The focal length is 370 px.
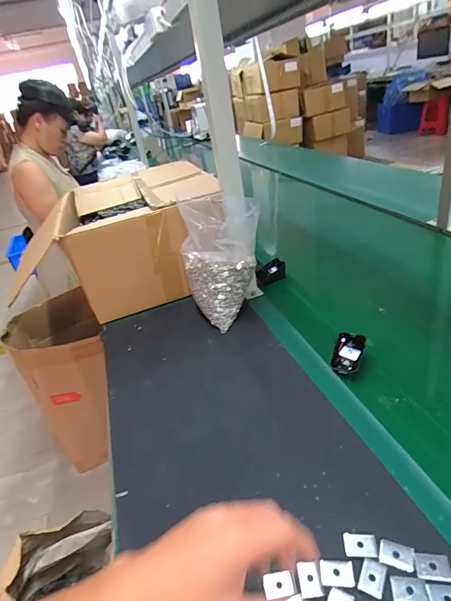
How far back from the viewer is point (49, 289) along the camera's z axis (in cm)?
157.0

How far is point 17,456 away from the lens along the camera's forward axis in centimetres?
151.4

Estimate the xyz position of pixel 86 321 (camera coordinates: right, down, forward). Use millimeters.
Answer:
(-553, 85, 1478)

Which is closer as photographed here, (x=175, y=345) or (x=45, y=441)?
(x=175, y=345)

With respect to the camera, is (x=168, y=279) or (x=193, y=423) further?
(x=168, y=279)

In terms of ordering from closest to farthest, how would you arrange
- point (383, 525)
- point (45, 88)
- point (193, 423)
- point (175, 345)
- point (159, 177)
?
point (383, 525) → point (193, 423) → point (175, 345) → point (159, 177) → point (45, 88)

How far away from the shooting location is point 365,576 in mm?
335

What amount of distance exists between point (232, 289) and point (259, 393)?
217mm

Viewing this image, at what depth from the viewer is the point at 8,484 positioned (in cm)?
140.8

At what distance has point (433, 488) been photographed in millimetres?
394

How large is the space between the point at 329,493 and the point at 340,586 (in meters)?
0.090

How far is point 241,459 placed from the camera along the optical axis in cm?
46.6

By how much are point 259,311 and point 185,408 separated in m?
0.286

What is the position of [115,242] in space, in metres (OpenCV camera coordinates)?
(-0.222, -0.118, 0.751)

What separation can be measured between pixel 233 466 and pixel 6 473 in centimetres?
141.3

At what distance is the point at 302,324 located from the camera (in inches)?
32.99

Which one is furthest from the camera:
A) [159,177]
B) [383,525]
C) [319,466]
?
[159,177]

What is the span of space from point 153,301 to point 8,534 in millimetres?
1046

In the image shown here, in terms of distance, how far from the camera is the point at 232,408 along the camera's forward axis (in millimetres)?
543

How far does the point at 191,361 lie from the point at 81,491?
3.339 feet

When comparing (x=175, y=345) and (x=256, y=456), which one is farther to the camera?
(x=175, y=345)

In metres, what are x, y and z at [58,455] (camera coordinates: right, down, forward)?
(-0.660, 0.613, 1.466)

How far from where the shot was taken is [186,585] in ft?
0.832
